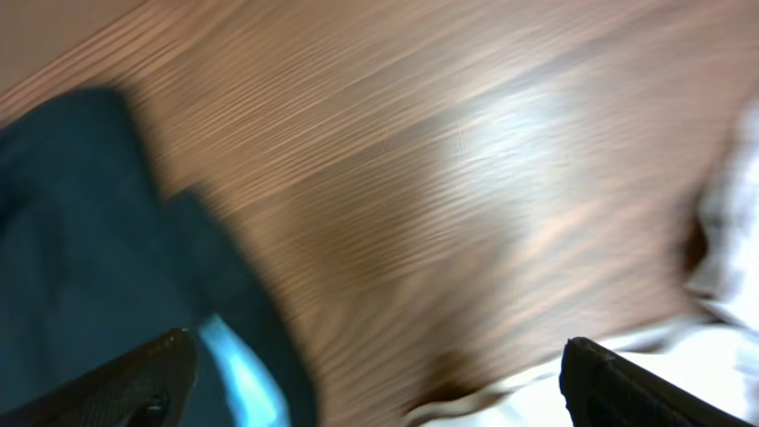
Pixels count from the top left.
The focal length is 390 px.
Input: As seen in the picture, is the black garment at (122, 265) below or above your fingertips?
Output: Above.
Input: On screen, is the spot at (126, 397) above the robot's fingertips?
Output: No.
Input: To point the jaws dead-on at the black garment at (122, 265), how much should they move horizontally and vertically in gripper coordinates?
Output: 19.3 centimeters left; 8.7 centimeters down.
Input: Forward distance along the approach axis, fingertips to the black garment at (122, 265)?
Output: 16.8 centimeters.
